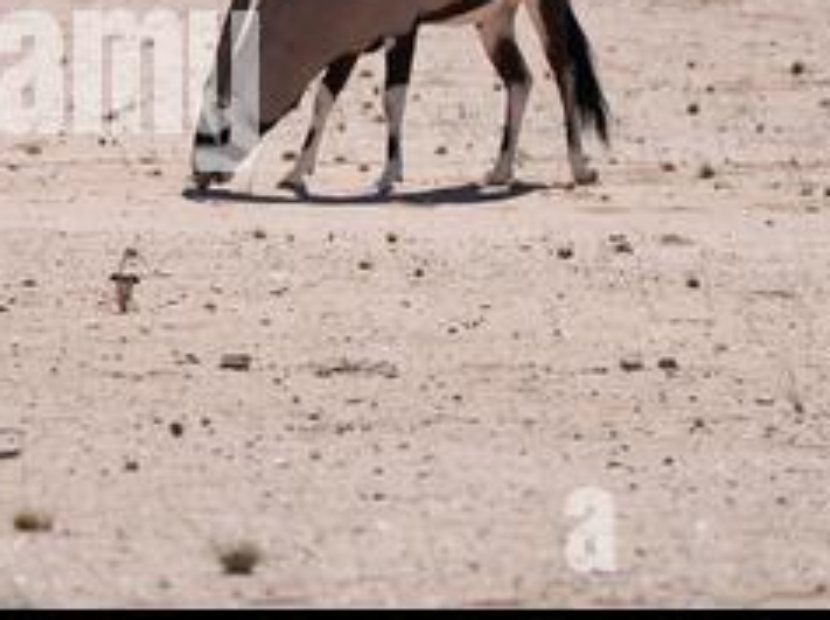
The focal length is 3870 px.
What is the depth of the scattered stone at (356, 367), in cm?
1306.2
